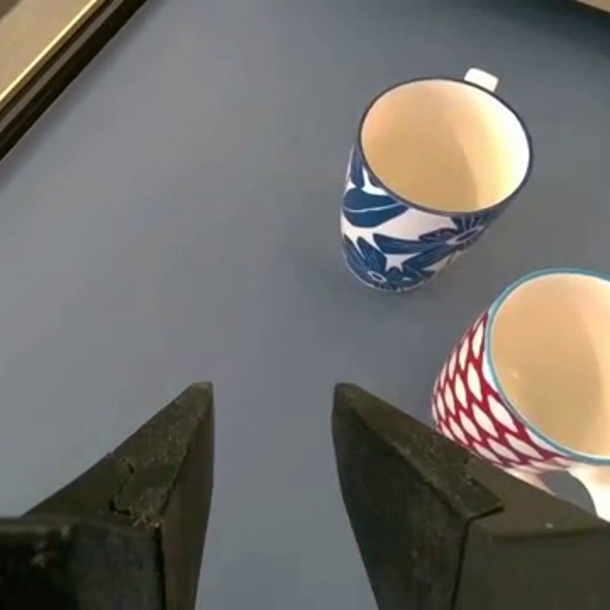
If this photo were flipped left to right, would the red-and-white patterned mug @ 565,383 appear to the left or right of the blue-patterned mug @ 441,158? Format: JSON
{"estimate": "left"}
If you flipped this picture across its horizontal axis, on which side of the red-and-white patterned mug @ 565,383 would the blue-patterned mug @ 441,158 be: left or right? Format: JSON
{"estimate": "left"}
If you crop this photo from the top edge downward, is the blue-patterned mug @ 441,158 the last of the two to be cut away, compared with the red-and-white patterned mug @ 565,383? Format: JSON
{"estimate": "no"}
